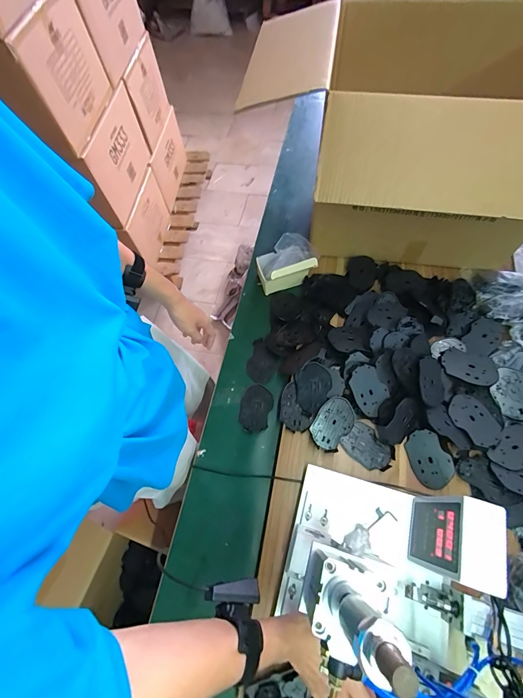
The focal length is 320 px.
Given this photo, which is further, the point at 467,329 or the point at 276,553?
the point at 467,329

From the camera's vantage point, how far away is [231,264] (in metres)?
1.87

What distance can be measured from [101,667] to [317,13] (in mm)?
1048

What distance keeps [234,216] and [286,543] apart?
1898mm

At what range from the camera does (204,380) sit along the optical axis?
938mm

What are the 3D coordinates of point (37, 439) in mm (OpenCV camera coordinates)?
(-183, 74, 261)

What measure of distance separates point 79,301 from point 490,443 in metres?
0.76

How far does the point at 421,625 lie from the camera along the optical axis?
1.727 feet

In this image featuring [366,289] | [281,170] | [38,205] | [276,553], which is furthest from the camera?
[281,170]

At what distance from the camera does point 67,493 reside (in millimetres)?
288

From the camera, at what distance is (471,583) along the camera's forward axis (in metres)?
0.41

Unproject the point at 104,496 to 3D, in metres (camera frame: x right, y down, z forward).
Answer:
(-0.221, 0.208, 0.450)

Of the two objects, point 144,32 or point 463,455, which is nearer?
point 463,455

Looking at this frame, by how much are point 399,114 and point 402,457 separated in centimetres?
66.5

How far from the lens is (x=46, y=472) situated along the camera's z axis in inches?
10.46

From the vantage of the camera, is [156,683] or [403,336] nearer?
[156,683]

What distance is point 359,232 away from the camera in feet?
2.74

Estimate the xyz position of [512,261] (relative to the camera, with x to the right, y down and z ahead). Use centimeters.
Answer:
(70.0, -24.5, 88.8)

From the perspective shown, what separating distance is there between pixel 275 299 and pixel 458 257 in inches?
19.43

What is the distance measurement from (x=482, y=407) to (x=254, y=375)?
0.50 m

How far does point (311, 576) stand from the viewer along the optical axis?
14.83 inches

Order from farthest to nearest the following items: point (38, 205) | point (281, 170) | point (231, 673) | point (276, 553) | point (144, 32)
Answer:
point (144, 32)
point (281, 170)
point (276, 553)
point (231, 673)
point (38, 205)

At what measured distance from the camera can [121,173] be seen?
140.5 centimetres
